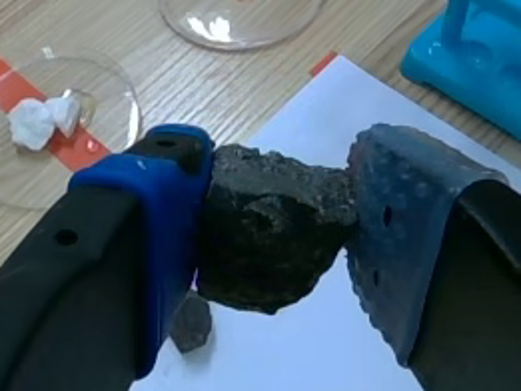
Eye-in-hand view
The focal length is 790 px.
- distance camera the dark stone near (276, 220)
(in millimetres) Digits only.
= 138
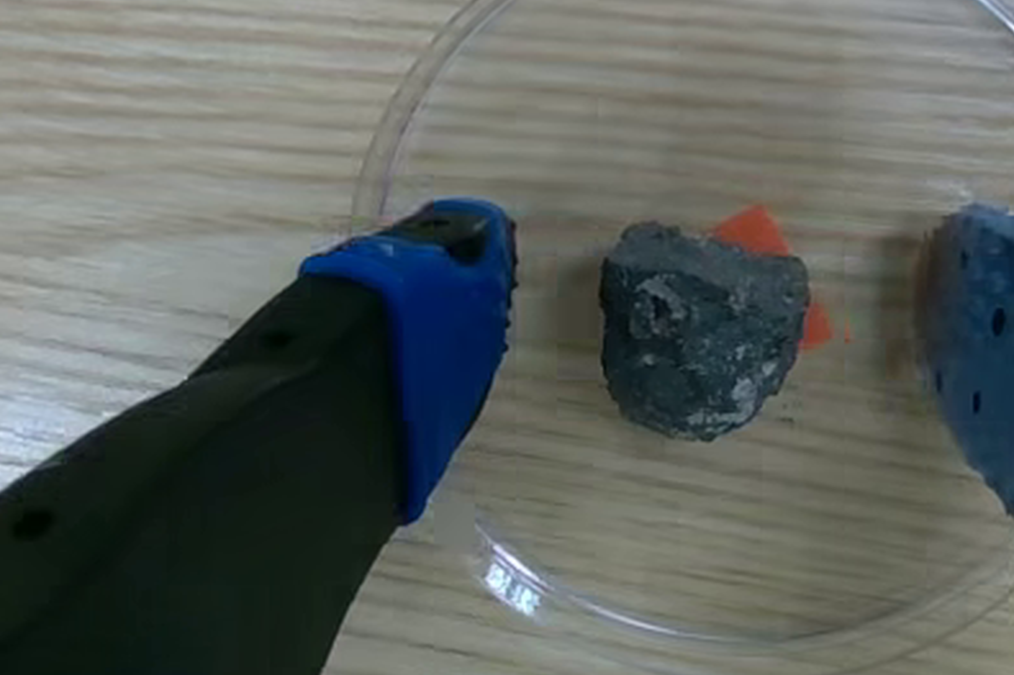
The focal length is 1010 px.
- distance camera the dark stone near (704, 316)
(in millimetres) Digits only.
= 107
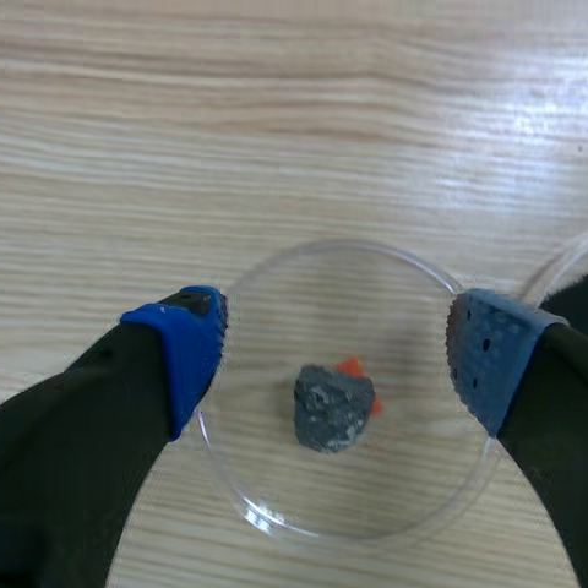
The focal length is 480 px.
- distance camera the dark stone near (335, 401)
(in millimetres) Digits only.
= 130
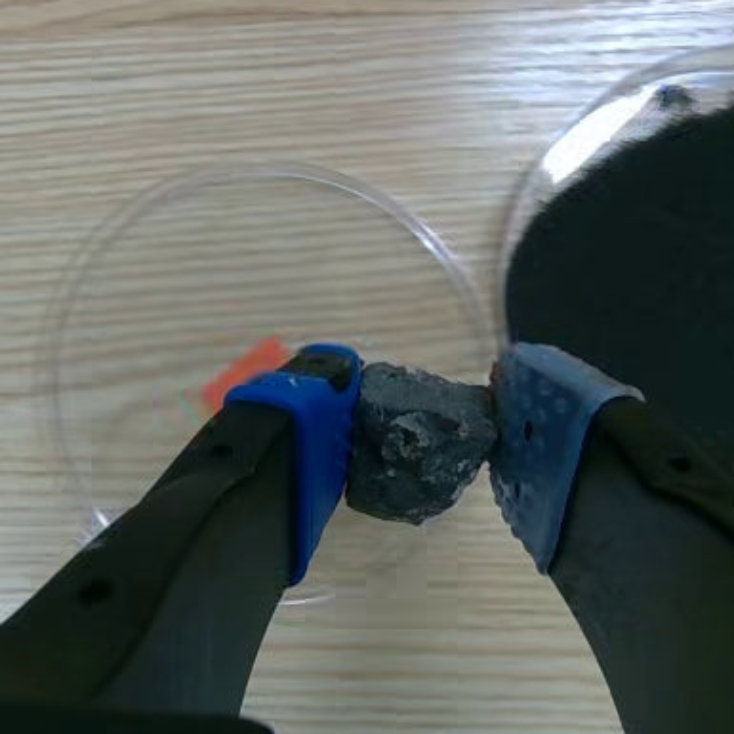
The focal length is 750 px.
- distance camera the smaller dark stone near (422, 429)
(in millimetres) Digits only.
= 127
